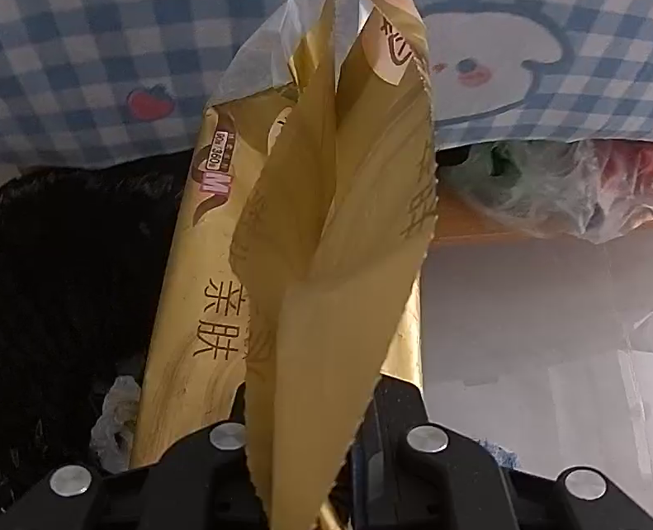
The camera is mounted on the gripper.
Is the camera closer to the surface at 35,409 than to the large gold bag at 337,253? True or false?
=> false
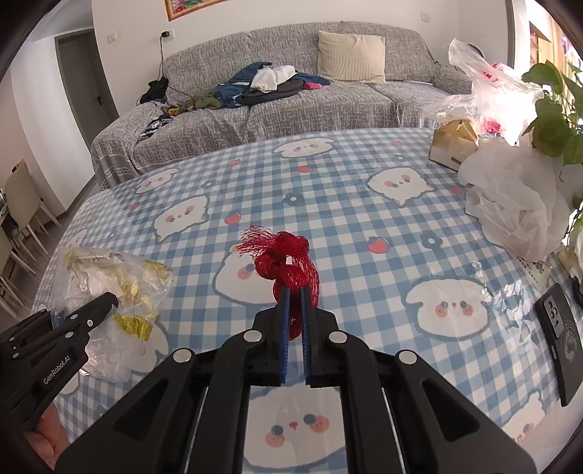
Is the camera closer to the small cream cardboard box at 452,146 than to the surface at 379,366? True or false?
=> false
